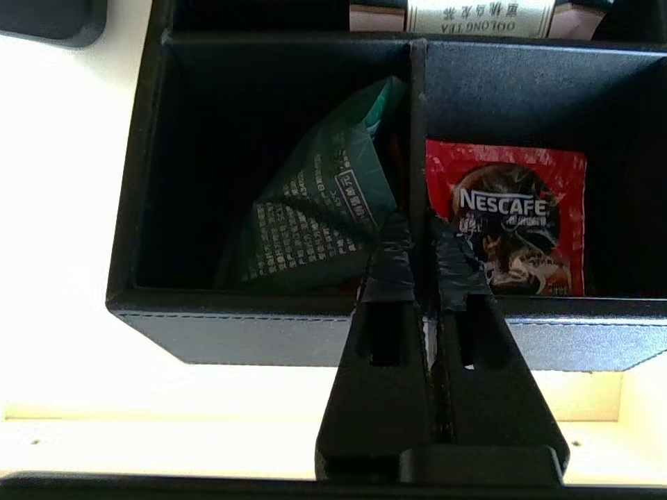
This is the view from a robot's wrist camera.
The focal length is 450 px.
Prompt: From this vantage point, how far off is the green sachet at pixel (317,222)?
(A) 9 centimetres
(B) 5 centimetres
(C) 17 centimetres
(D) 2 centimetres
Response: (C) 17 centimetres

Prompt: From this vantage point, how far off is pixel (563,123)?
(A) 4 centimetres
(B) 20 centimetres
(C) 9 centimetres
(D) 2 centimetres
Response: (B) 20 centimetres

Prompt: From this vantage point, how far off is pixel (460,95)?
(A) 9 centimetres
(B) 13 centimetres
(C) 18 centimetres
Response: (C) 18 centimetres

Prompt: From this vantage point, how far off is pixel (208,117)?
(A) 36 centimetres
(B) 12 centimetres
(C) 21 centimetres
Response: (C) 21 centimetres

